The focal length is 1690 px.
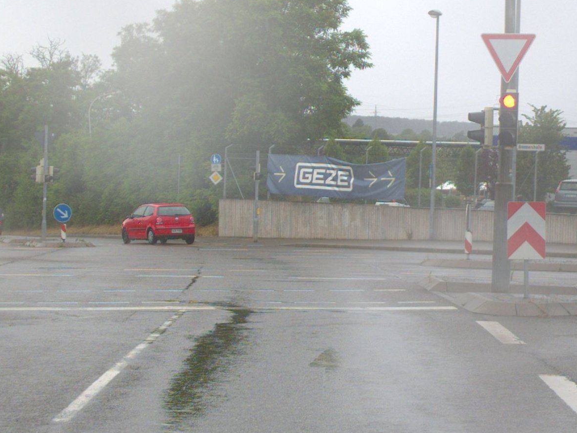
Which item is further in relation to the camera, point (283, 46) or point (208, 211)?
point (208, 211)

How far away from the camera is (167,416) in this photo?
11.5 metres

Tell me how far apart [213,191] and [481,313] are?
4988 centimetres

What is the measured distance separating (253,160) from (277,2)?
6256 millimetres

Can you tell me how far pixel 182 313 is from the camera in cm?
2119

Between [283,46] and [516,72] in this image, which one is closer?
[516,72]

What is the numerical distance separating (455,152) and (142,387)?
32.2 feet

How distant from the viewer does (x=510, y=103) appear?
21.9 m

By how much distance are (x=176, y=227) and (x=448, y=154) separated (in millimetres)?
33981

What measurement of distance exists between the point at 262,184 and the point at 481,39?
42.9m

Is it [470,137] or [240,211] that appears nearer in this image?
[470,137]

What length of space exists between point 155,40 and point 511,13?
2273 inches

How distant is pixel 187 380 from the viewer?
13.6 meters

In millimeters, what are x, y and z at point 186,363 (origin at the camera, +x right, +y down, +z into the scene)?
(-908, 1305, 15069)

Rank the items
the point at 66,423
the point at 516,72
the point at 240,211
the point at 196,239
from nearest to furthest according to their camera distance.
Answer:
the point at 66,423 < the point at 516,72 < the point at 196,239 < the point at 240,211

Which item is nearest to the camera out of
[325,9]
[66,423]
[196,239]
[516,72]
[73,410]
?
[66,423]

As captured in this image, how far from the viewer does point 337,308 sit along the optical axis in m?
22.3

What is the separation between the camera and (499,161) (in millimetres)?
25414

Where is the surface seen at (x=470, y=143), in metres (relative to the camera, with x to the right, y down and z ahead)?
(2.38, -0.95, 21.96)

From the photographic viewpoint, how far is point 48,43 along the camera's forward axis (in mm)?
25390

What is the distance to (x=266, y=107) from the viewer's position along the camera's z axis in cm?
6754

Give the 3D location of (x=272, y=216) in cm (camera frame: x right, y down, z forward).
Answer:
(-55, 0, 6076)

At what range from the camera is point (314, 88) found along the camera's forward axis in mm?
68517
